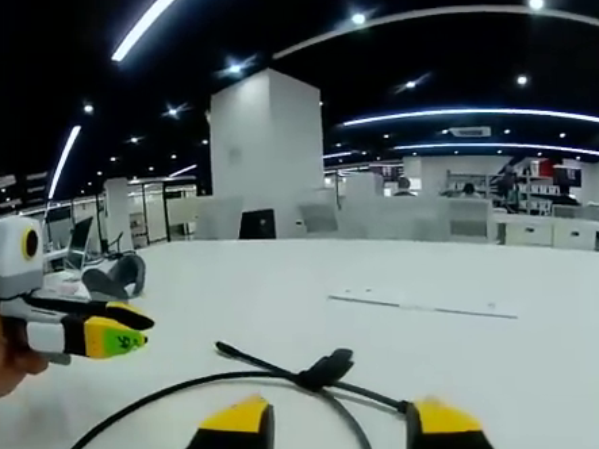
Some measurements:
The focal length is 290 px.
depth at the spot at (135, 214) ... 5.68 metres
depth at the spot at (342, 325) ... 0.34 metres
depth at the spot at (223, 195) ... 3.36 metres
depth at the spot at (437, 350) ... 0.24 metres
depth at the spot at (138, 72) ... 2.68 metres
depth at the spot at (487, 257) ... 0.60 metres
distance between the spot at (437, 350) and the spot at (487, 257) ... 0.49 metres
